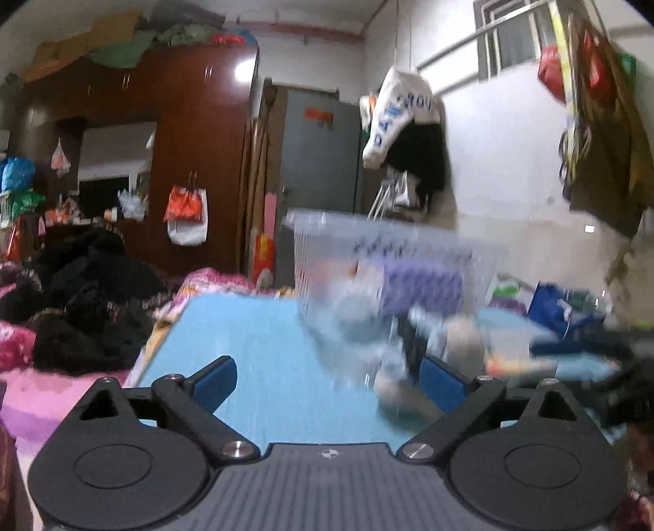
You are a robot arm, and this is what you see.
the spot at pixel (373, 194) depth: 263 cm
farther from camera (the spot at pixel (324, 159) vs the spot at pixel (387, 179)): the spot at pixel (324, 159)
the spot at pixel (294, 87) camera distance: 257 cm
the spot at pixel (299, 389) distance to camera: 23 cm
